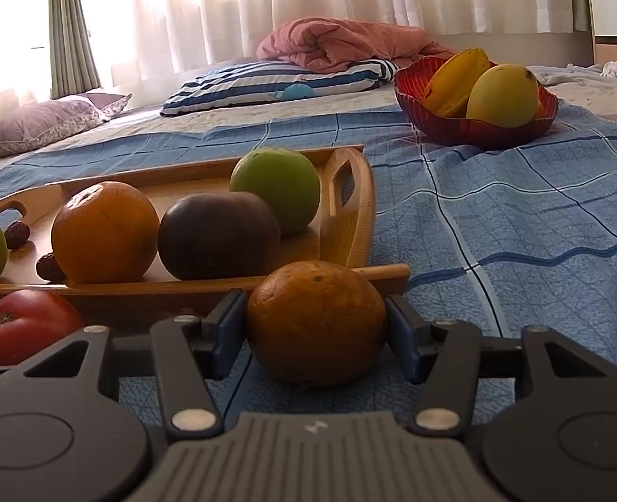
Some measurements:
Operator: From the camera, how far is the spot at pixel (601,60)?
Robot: 118.5 cm, roughly.
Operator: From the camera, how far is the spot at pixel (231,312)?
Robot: 12.0 cm, roughly.
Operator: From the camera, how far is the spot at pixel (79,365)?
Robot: 8.2 cm, roughly.
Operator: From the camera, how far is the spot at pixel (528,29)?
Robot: 138.4 cm, roughly.
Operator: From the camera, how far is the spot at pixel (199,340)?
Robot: 10.3 cm, roughly.
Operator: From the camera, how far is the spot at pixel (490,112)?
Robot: 40.8 cm, roughly.
